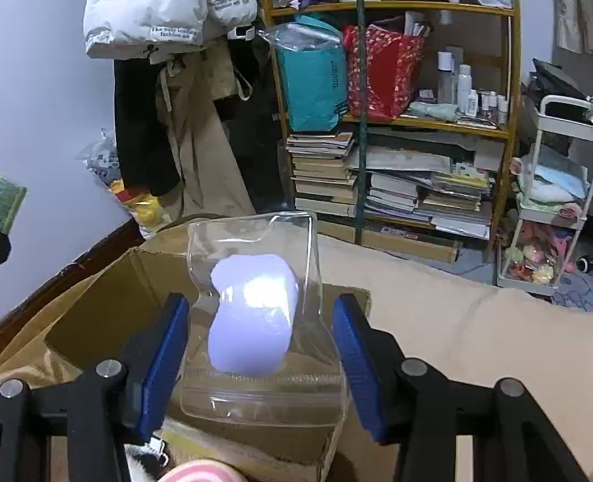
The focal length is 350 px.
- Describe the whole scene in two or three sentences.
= A black gripper with blue finger pads is in front of a clear plastic package holding a pale lavender item, above an open cardboard box on a beige surface. Behind it, clothes hang by a wall next to shelves filled with bags, bottles and stacks of books and papers. A small white rack holding assorted items stands on the right.
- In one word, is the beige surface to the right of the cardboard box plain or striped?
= Plain
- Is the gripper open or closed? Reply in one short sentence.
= The gripper is open, with its two fingers spread apart.
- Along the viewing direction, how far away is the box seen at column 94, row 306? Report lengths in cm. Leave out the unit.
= 28.8
